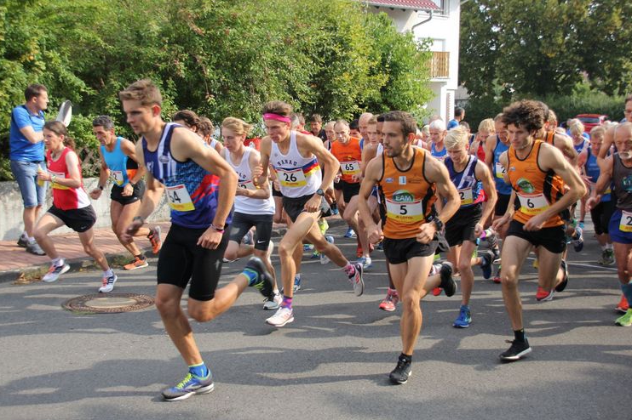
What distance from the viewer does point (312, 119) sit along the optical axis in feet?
44.0

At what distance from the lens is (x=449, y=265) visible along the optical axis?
5.69 m

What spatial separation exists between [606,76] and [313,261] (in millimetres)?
38797

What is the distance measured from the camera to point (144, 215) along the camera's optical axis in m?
4.69

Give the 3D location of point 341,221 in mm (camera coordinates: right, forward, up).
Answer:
(534, 13840, -237)

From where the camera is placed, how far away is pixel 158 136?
4.42 m

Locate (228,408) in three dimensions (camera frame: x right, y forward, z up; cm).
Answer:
(-56, 430, -127)

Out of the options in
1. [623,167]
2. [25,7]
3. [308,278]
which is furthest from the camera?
[25,7]

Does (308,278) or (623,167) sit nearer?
(623,167)

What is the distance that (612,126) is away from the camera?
25.5ft

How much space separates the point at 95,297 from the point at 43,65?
479 cm

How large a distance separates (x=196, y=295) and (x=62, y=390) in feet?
3.72

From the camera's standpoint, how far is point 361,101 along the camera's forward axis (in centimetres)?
1899

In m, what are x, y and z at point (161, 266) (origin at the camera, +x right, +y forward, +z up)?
(-1.03, 4.49, -0.38)

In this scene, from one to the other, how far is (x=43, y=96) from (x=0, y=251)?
88.0 inches

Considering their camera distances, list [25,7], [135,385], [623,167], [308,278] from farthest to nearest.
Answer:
1. [25,7]
2. [308,278]
3. [623,167]
4. [135,385]

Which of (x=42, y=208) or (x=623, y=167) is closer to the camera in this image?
(x=623, y=167)

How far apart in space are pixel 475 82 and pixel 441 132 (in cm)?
4146

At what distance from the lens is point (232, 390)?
15.2 ft

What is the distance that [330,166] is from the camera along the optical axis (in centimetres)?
668

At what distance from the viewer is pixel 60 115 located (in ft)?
34.1

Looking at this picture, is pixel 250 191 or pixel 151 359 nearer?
pixel 151 359

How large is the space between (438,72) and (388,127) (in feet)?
99.0
